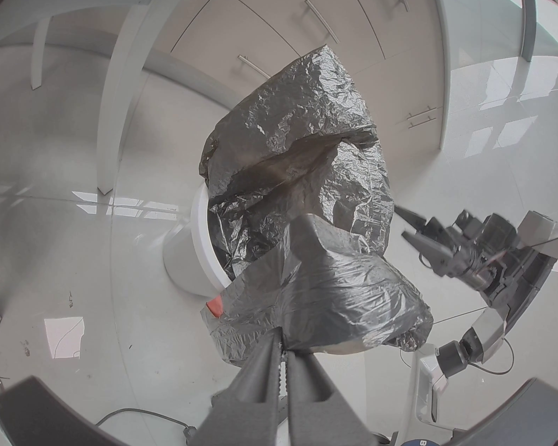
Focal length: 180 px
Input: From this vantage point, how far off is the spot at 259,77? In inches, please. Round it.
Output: 19 inches
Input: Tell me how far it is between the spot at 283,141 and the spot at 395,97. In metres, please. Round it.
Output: 0.76 metres
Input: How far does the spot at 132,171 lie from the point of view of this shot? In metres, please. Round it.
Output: 0.33 metres
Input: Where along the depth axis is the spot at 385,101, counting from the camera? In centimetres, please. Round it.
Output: 58 centimetres
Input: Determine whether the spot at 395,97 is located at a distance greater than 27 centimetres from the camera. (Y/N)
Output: Y
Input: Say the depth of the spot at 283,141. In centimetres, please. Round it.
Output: 13 centimetres
